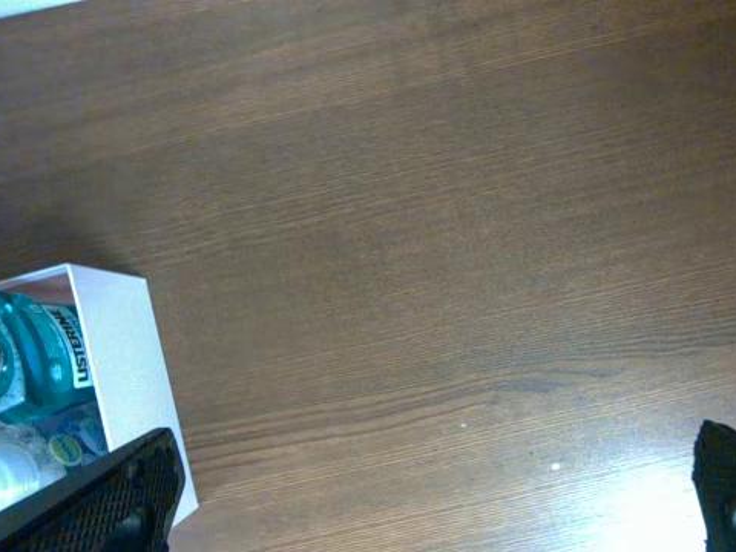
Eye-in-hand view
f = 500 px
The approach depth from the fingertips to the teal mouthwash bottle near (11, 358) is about 0.159 metres.
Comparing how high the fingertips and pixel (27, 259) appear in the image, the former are lower.
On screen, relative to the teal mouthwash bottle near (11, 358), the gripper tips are lower.
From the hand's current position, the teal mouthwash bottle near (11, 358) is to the left.
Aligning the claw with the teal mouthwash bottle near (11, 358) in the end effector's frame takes 0.231 metres left and 0.087 metres down.
